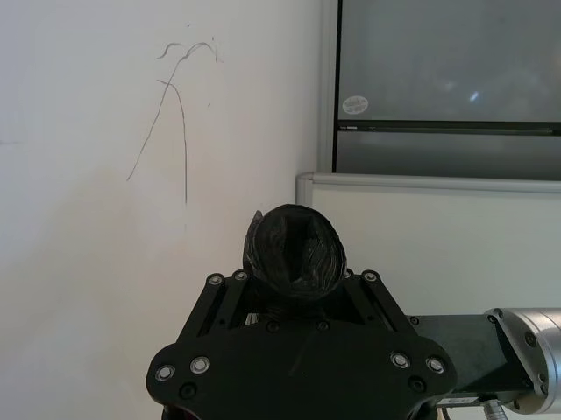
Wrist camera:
For the log: distance between pixel (168,26) and pixel (86,38) in cm?
Approximately 10cm
Looking at this photo, what's the depth of pixel (394,40) in cm?
Approximately 120cm
what is distance between pixel (101,68) and pixel (475,143)
Give it in cm.
Approximately 133cm
distance camera pixel (288,381)
Give it in cm.
Approximately 11cm
How far away does pixel (475,143) sit from the point where this was shot in cm?
Approximately 125cm
